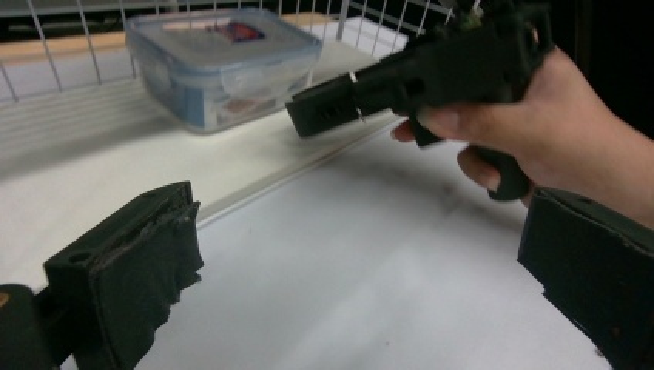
Relative to the camera, the spot at pixel column 515, row 281 sits at a depth of 20.6 cm.
The spot at pixel column 386, row 333 is at a depth of 16.6 cm.
The distance of the spot at pixel column 560, row 346 from the spot at pixel column 515, row 281 is about 4.0 cm.
For the spot at pixel column 76, row 67 versus the spot at pixel column 560, row 346, closer to the camera is the spot at pixel column 560, row 346.
Seen from the camera, the spot at pixel column 566, row 137 lies at a depth of 16.8 cm.
The distance between the lens and the spot at pixel column 428, row 310 is 17.9 cm.
